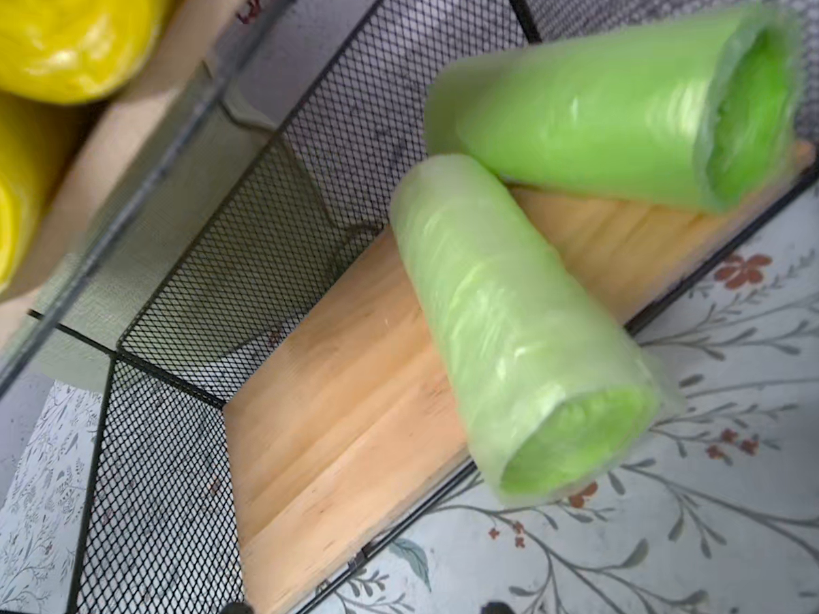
[request] If I want a cropped picture showing the yellow roll at pixel column 53, row 33 without the green roll at pixel column 653, row 112, should I cut from the right or left side?
[reply] right
[request] If the image were mistakenly rotated 180 degrees, which side of centre would the yellow roll at pixel column 53, row 33 land on, left or right?
[reply] right
[request] If I push the green roll at pixel column 653, row 112 from its right side, will it move toward the centre or away from the centre of the photo?
[reply] toward the centre
